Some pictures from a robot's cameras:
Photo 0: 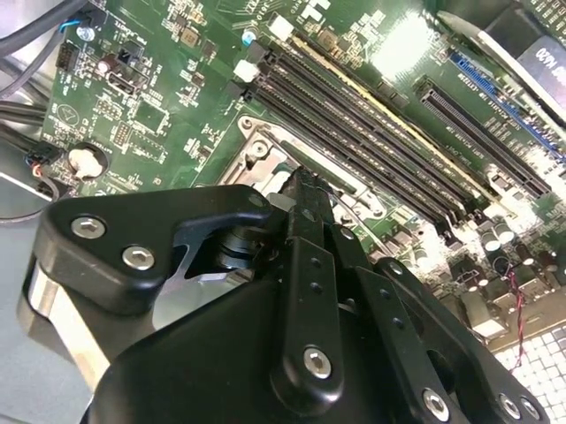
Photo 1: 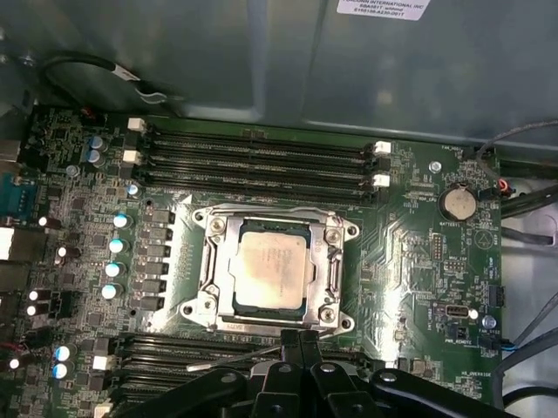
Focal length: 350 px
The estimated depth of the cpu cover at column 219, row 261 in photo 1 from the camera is 203 millimetres.
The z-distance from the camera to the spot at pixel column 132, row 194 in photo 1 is 204 millimetres.
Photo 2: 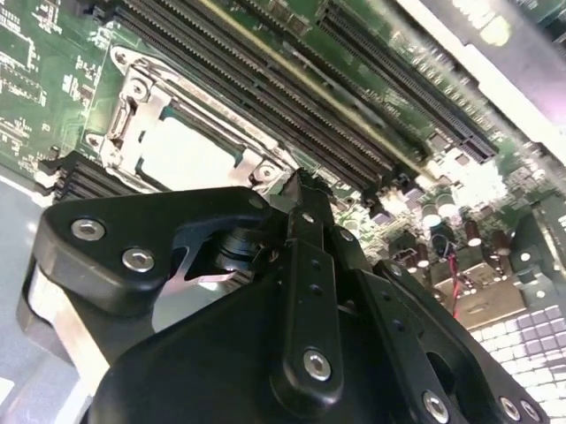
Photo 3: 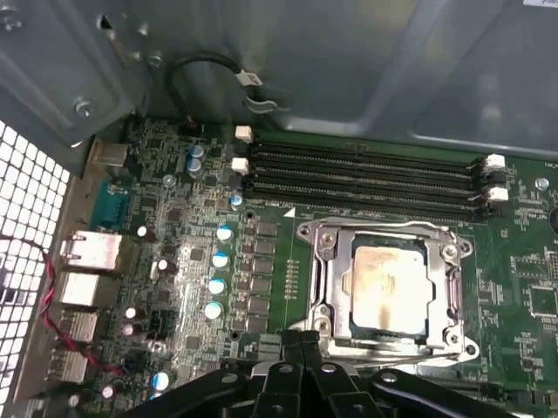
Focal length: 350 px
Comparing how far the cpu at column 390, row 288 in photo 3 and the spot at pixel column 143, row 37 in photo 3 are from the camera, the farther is the cpu at column 390, row 288 in photo 3.
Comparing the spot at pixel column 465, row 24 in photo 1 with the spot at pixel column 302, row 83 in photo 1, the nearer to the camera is the spot at pixel column 465, row 24 in photo 1.
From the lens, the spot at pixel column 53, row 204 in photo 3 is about 152 millimetres away.
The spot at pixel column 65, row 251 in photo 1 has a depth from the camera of 194 millimetres.
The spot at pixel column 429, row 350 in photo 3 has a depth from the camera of 180 millimetres.
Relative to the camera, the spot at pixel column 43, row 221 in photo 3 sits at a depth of 146 millimetres.
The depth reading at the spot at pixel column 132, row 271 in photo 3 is 186 millimetres.
